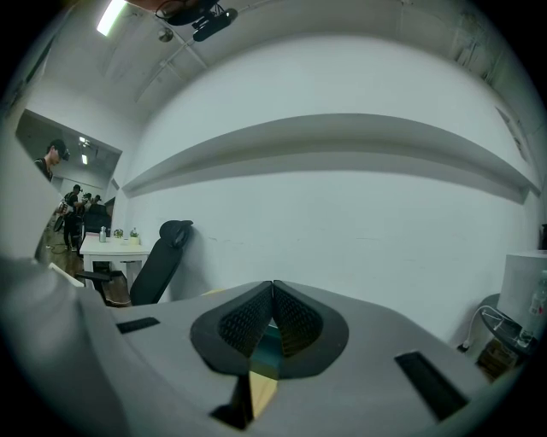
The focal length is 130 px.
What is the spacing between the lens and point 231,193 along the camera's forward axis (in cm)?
66.3

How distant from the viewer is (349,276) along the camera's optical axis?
42.5cm

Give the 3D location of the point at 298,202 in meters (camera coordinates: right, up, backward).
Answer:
(0.107, 0.064, -0.536)

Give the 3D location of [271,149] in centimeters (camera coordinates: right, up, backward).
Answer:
(-1.0, 35.2, -61.9)

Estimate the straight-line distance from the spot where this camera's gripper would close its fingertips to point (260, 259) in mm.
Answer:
467

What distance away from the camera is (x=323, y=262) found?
0.466 m

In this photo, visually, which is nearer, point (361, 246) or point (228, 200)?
point (361, 246)

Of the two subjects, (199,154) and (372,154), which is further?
(199,154)

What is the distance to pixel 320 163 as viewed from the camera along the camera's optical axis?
20.81 inches

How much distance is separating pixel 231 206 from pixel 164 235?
472 mm

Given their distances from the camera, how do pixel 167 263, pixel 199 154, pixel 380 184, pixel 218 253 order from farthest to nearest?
pixel 199 154 > pixel 218 253 > pixel 167 263 > pixel 380 184

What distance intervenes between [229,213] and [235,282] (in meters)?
0.348

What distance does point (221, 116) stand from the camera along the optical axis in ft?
1.829

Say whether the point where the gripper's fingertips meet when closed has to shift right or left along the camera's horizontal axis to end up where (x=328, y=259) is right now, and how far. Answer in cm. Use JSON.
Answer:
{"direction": "right", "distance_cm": 22.0}

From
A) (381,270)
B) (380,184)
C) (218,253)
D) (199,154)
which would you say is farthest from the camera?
(199,154)

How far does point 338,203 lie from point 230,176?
57.1cm

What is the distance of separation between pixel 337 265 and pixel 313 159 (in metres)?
0.462

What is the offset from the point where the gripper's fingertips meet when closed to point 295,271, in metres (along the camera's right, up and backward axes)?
(0.096, -0.165, -0.388)

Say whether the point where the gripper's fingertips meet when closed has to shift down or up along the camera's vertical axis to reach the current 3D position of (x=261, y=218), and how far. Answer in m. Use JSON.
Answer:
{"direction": "up", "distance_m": 0.052}

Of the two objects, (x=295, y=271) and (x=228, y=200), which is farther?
(x=228, y=200)

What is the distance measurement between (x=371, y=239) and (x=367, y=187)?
0.209m

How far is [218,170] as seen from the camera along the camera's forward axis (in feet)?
2.386

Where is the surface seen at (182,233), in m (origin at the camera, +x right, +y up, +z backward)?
(-0.558, -0.095, -0.695)

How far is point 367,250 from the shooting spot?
16.42 inches

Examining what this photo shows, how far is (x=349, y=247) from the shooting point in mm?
442

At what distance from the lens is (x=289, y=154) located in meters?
0.584

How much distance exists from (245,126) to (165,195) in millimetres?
952
